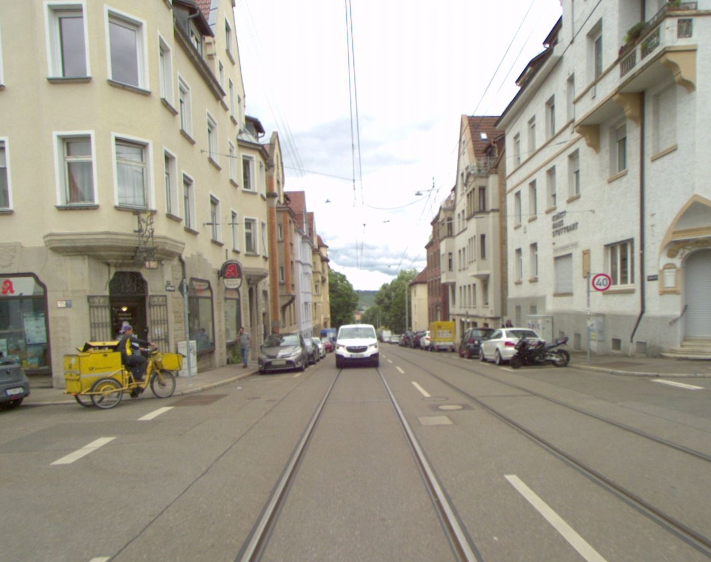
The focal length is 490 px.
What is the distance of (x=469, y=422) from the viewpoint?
809 cm

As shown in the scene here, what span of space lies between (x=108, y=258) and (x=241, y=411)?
647 cm

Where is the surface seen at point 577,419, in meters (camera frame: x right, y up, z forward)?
(3.83, -2.38, 8.07)

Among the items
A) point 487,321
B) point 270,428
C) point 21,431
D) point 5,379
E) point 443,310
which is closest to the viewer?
point 270,428

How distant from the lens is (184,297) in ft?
54.0

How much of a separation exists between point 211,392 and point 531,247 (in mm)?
18792

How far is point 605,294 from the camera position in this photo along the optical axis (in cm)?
1545

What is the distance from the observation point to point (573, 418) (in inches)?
319

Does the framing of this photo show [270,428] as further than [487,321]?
No

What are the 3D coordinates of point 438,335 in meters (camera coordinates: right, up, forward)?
(5.87, -3.91, 33.74)

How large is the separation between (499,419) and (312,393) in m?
5.38

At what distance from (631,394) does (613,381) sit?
2484 mm

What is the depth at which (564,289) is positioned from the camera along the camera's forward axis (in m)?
21.9

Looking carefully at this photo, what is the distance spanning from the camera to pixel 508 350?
1708cm

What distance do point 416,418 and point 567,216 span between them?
43.6ft

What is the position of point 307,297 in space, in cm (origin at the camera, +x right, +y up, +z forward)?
(-524, -197, 5377)

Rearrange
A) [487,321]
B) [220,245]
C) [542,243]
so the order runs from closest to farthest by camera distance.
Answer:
[220,245]
[542,243]
[487,321]

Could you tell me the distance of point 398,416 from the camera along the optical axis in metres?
8.80

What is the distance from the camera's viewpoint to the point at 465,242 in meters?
41.5

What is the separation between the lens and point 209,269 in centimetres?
1932

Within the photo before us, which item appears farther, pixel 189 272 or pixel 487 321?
pixel 487 321

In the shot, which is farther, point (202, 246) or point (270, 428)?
point (202, 246)

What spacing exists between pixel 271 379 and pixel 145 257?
5.93 m
